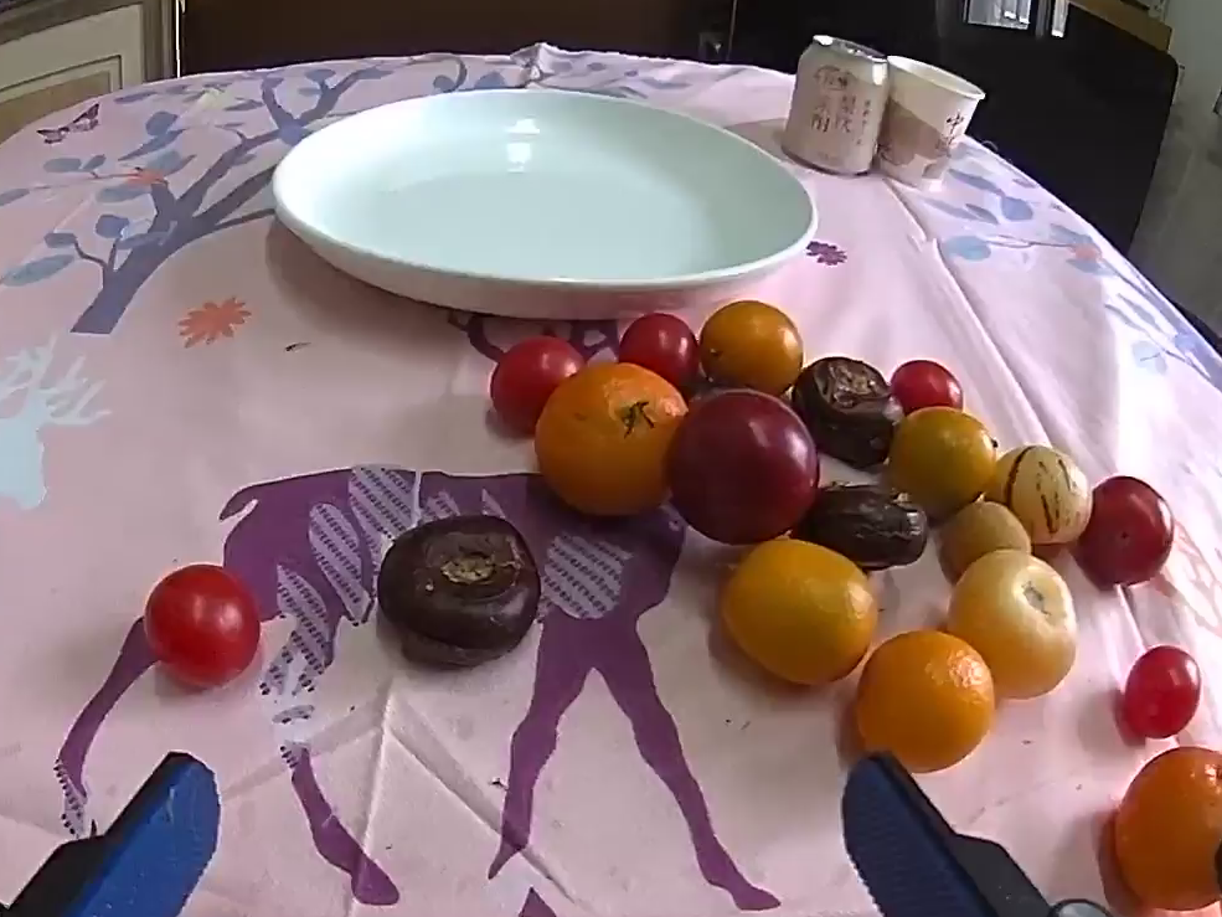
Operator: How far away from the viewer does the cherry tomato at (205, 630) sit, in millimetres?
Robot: 171 mm
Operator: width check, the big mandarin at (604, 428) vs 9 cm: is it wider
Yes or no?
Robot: No
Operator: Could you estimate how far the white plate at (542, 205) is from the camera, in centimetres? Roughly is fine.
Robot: 36 cm
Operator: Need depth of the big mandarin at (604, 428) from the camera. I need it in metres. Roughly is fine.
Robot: 0.20 m
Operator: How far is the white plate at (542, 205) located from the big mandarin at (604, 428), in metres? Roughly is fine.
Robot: 0.21 m
